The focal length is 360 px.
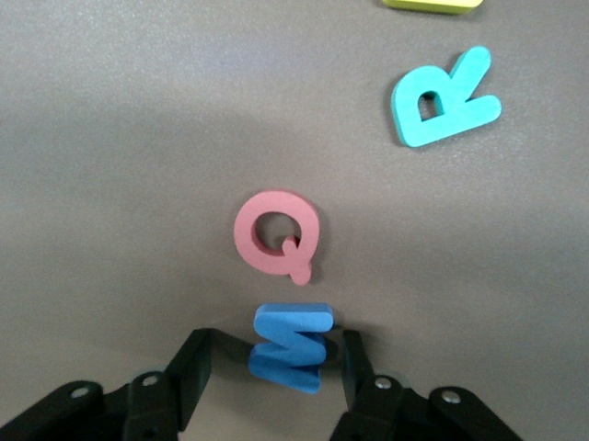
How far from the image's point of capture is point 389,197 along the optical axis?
0.444ft

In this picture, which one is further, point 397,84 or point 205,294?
point 205,294

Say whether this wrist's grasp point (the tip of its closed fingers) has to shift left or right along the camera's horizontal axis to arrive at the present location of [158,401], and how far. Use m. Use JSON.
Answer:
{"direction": "left", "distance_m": 0.029}

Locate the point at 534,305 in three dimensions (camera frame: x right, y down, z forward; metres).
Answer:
(0.096, 0.033, 0.143)

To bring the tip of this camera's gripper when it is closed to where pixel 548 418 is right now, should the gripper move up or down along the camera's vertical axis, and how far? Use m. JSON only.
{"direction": "down", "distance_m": 0.023}

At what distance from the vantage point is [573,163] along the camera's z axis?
5.10 inches

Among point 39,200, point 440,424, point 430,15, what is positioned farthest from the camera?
point 39,200

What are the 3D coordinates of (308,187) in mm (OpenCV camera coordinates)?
(4, -14, 136)

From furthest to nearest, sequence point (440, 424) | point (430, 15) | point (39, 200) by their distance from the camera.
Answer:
point (39, 200)
point (430, 15)
point (440, 424)

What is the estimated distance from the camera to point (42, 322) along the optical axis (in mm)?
154

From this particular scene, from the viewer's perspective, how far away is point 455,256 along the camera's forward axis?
14.0 cm

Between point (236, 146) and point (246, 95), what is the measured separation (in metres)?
0.019

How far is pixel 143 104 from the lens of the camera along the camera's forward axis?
13.1cm

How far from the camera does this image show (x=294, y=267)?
13.6cm

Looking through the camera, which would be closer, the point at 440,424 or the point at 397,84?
the point at 440,424

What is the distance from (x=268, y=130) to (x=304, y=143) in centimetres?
1.4

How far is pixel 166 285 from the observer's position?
148 millimetres

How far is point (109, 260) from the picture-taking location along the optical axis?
0.146m

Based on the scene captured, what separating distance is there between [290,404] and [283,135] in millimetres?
117

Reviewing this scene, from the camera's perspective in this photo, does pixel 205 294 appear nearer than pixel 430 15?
No

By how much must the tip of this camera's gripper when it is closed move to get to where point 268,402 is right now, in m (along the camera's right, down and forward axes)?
(-0.003, 0.018, -0.005)

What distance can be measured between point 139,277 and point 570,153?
0.173 m

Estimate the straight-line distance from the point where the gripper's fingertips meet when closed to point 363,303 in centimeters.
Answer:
5.1

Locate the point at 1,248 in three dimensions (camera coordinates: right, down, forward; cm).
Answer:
(-12.3, 1.0, 14.7)

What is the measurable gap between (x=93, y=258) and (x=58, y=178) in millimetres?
34

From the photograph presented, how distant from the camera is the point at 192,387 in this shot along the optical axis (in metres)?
0.133

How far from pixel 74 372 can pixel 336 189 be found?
14.2 cm
